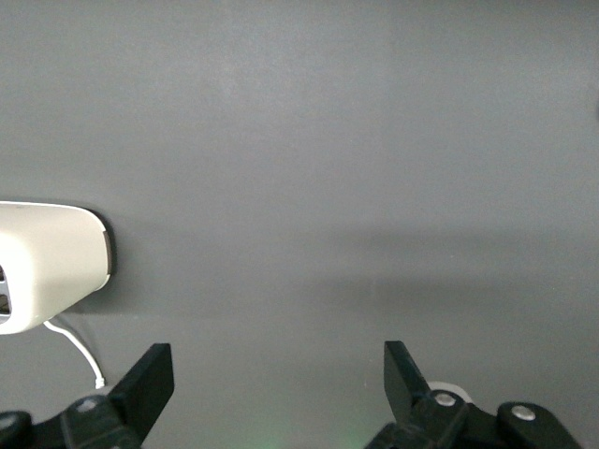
**Question:** what's the real distance pixel (28,142) to pixel (418,340)
Report lengths in centimetres. A rough figure will do. Reply in plain English.
**Answer:** The straight-line distance between pixel (28,142) and pixel (418,340) is 66 centimeters.

**Question:** How much distance separates the camera from pixel (124,412) in centimetres? A rough figure will do. Reply in plain English.
**Answer:** In camera coordinates, pixel (124,412) has a depth of 11 centimeters.

**Question:** What's the camera's distance to pixel (418,340) in centimetres? A rough figure will do. Reply in plain English.
**Answer:** The picture puts pixel (418,340) at a depth of 56 centimeters.

**Question:** Can you tell how far pixel (126,15) is from the camera in centimetres? A rough figure will do. Reply in plain English.
**Answer:** From the lens, pixel (126,15) is about 48 centimeters away.

